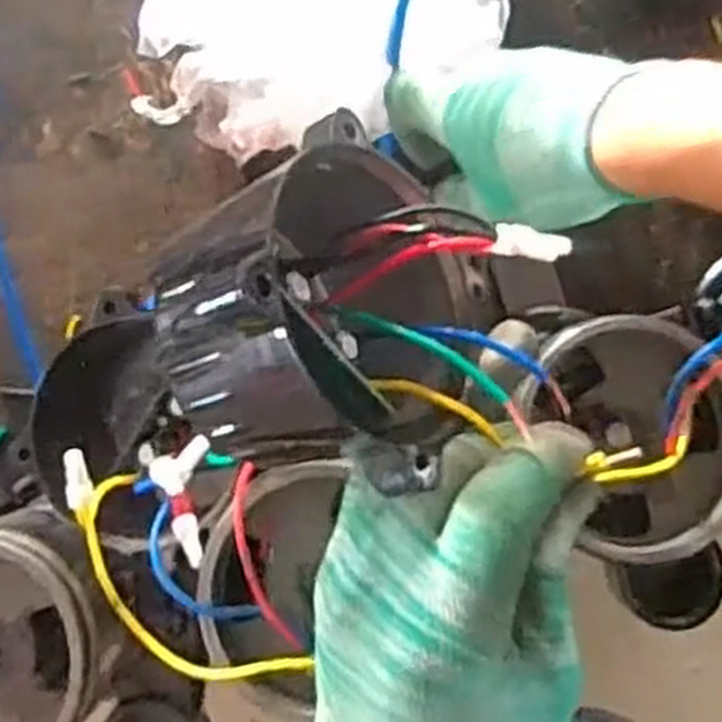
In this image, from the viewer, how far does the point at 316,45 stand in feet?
1.770

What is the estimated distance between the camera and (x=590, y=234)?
59.0cm

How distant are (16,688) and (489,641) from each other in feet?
0.645

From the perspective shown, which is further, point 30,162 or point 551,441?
point 30,162

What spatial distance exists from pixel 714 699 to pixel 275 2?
1115mm

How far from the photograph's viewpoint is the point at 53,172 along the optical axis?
0.581m

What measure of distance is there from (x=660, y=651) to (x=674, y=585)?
3.008 ft

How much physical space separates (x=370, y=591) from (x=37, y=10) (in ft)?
1.427

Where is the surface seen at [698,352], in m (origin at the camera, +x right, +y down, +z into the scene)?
(0.128, -0.004, 0.387)

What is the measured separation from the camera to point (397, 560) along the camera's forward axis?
1.004 feet

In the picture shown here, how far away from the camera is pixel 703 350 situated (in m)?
0.386

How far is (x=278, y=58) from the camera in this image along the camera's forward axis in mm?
539

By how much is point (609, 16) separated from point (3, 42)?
1.217ft

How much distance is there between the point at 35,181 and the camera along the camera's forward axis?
58.1 centimetres

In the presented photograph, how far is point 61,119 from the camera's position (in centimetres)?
58.3

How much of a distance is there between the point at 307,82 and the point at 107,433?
0.220m

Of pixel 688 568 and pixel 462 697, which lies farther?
pixel 688 568

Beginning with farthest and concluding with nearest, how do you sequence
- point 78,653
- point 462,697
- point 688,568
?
1. point 688,568
2. point 78,653
3. point 462,697

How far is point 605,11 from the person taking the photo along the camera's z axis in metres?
0.596

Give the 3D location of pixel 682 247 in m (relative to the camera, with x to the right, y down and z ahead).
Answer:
(0.190, -0.068, 0.593)

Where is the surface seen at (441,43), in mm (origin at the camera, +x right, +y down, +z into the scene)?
(43, -169, 520)

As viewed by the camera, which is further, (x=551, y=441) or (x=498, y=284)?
(x=498, y=284)

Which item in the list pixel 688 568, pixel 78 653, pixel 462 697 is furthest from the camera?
pixel 688 568
